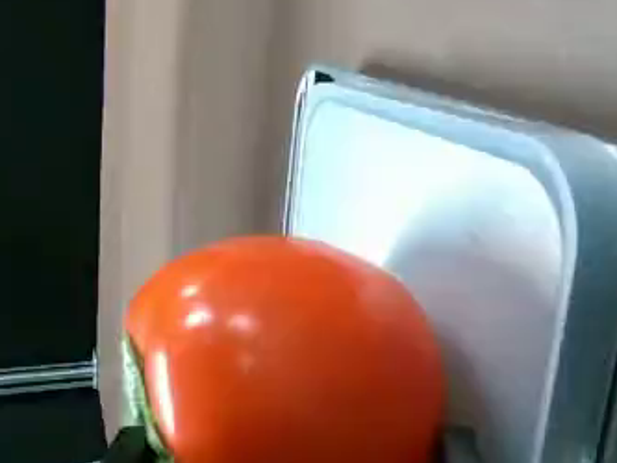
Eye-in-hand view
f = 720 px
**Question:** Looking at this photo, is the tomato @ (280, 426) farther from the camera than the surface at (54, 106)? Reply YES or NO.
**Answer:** NO.

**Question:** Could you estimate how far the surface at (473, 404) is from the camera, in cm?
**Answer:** Around 15.6 cm.

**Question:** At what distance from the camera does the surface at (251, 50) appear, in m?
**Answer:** Around 0.433 m.

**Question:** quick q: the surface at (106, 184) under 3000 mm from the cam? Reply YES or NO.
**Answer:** YES.

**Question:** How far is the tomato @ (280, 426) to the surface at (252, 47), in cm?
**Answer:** Around 33.4 cm.

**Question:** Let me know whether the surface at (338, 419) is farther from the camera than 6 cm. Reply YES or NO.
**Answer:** YES.

